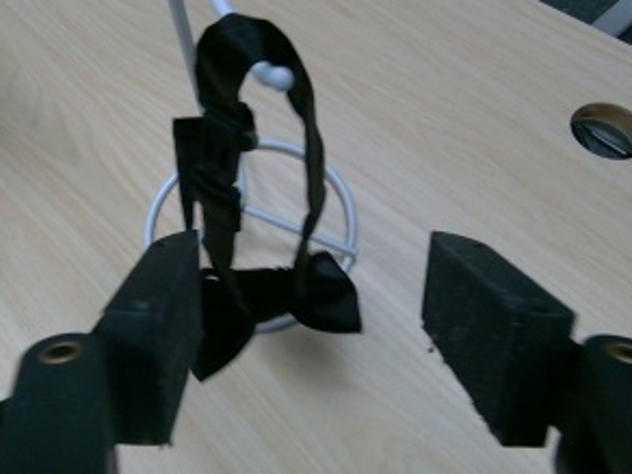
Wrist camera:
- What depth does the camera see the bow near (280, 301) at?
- 8.9 in
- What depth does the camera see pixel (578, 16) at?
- 50.7 in
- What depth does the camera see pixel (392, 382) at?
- 10.3 in
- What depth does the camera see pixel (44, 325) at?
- 10.7 in
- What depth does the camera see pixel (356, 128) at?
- 13.4 in
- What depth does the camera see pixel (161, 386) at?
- 2.7 in
